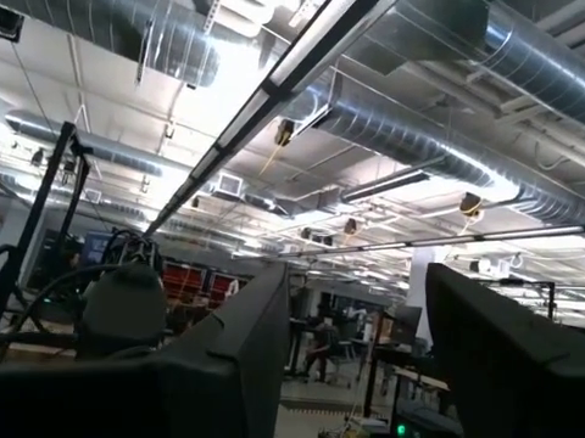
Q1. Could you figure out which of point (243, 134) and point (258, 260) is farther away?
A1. point (258, 260)

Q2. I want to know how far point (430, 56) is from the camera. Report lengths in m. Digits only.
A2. 1.85

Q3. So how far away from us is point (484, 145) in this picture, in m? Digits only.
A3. 3.19

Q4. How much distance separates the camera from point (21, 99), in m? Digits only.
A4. 4.38

